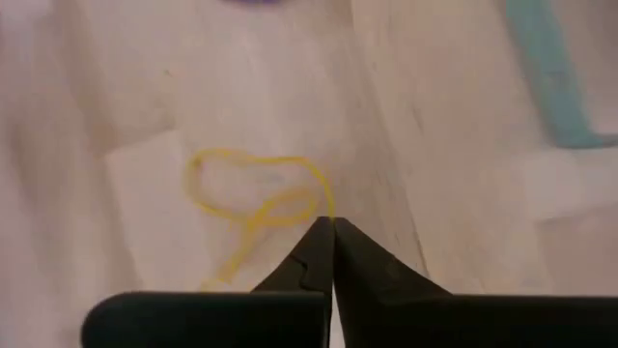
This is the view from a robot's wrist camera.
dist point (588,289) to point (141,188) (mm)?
I get 201 millimeters.
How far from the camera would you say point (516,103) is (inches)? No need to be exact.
Close to 5 inches.
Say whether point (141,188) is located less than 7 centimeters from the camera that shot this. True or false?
False
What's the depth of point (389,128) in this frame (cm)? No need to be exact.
13 centimeters from the camera.
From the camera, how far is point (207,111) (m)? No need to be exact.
Roughly 0.15 meters from the viewpoint.
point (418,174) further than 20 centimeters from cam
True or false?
False
